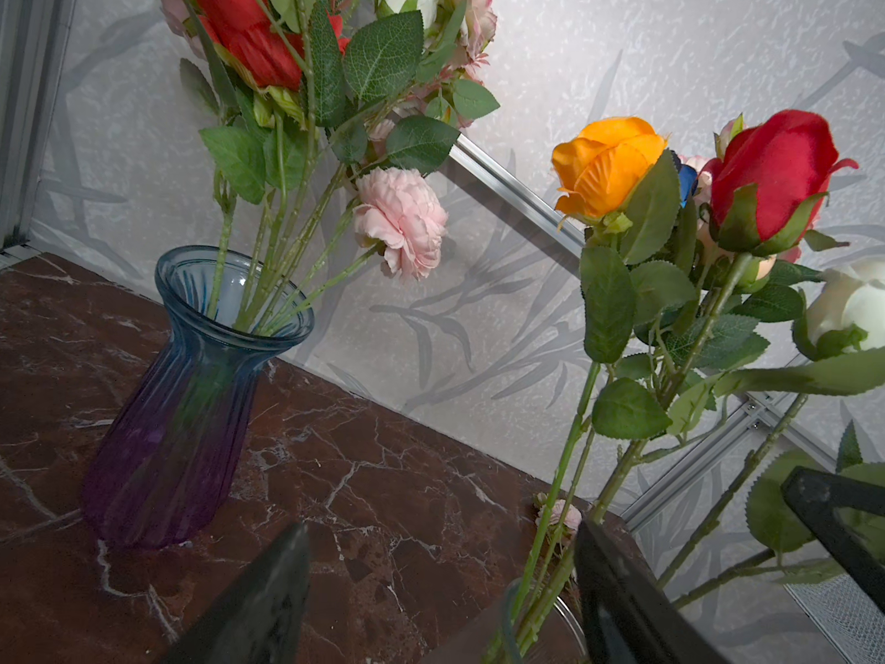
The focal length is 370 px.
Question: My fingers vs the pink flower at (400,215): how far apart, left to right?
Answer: For the pink flower at (400,215): 2.4 cm left.

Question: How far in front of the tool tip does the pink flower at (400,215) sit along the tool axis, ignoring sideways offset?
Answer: 19.6 cm more.

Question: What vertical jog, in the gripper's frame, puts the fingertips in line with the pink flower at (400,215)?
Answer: It's 4.0 cm up.

